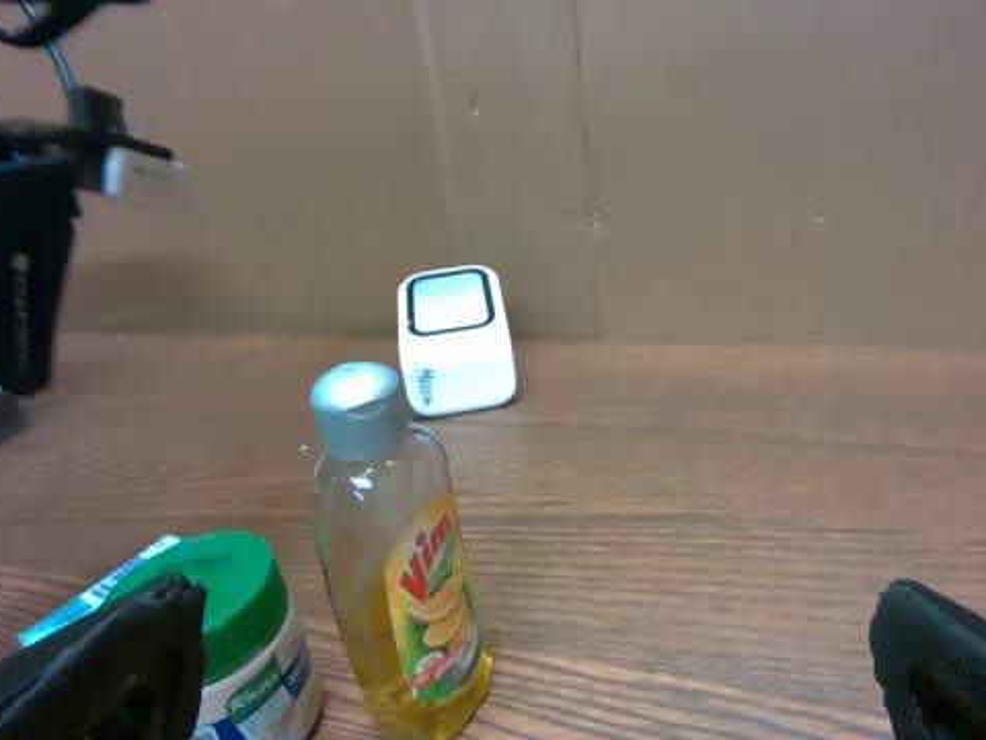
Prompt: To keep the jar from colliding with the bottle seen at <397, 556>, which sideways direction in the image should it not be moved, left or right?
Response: Right.

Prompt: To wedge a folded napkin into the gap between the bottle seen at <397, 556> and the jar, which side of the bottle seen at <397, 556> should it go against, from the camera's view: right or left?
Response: Left.

